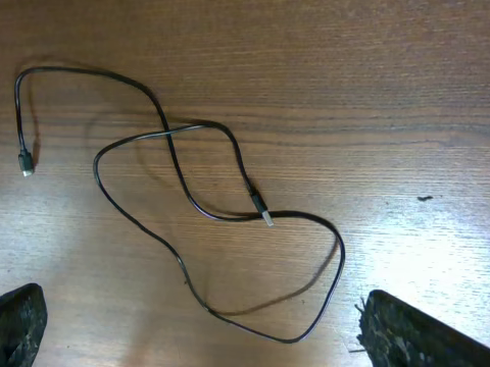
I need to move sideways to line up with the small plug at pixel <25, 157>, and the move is 17 centimeters to the left.
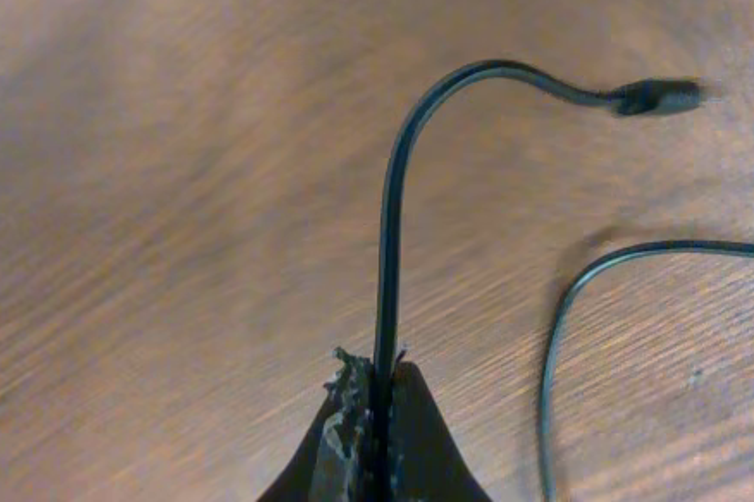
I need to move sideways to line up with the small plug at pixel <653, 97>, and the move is 8 centimeters to the right.
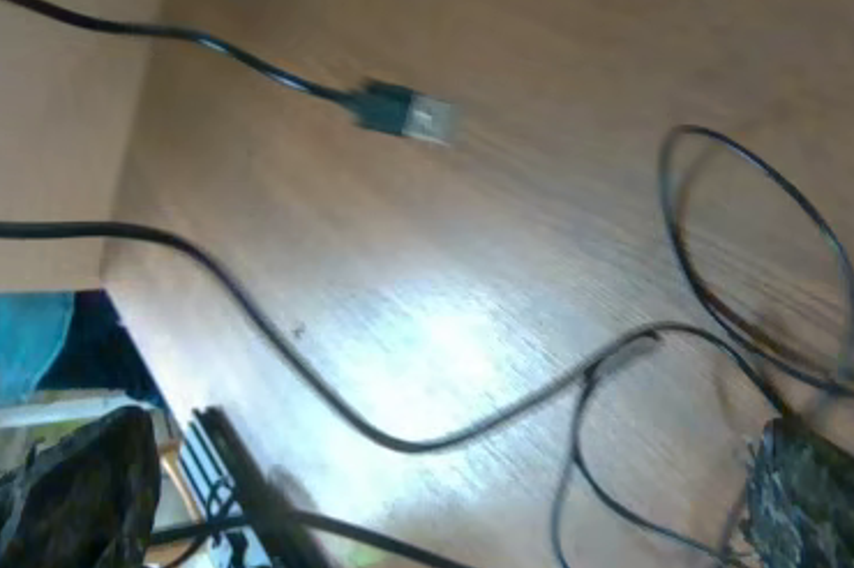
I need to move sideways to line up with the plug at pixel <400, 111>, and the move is 4 centimeters to the left.
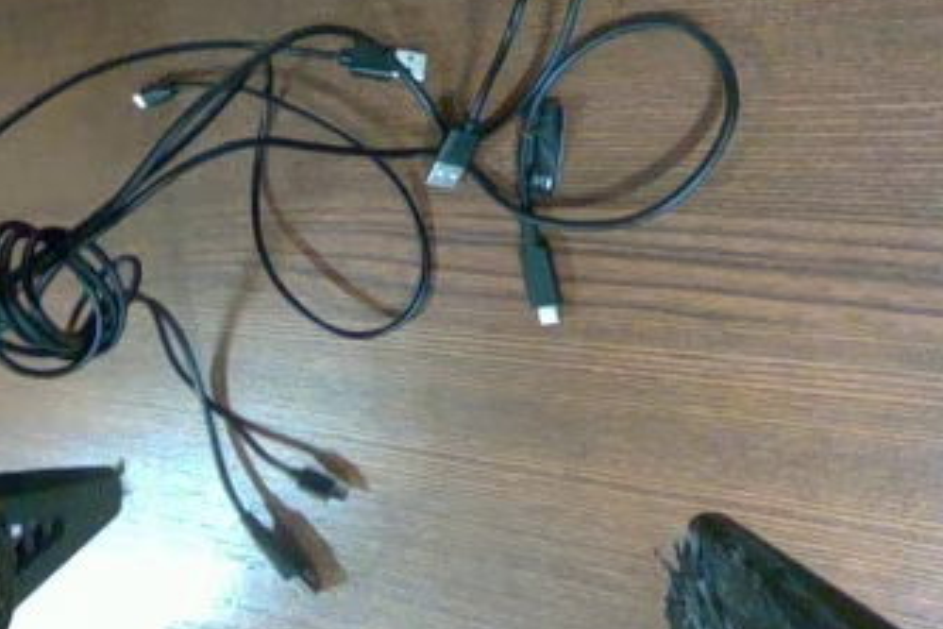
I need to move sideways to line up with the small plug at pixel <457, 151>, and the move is 4 centimeters to the right.
